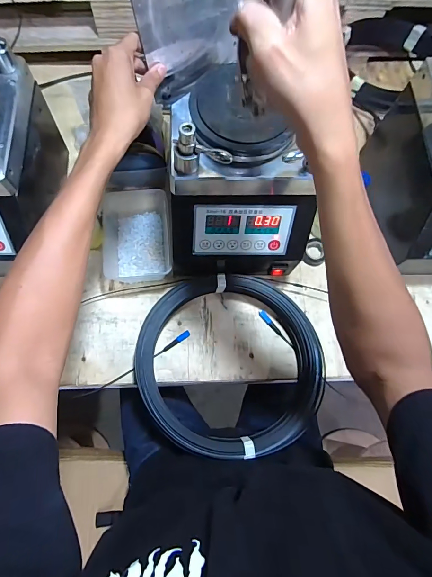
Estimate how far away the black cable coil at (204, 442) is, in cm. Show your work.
Edges: (133, 368), (325, 368)
True size ≈ 33.4 cm
Apparent size = 325 − 133 = 192 px
Focal length ≈ 330 px
Depth = focal length × true size ÷ apparent size = 330 × 33.4 ÷ 192 = 57.4 cm
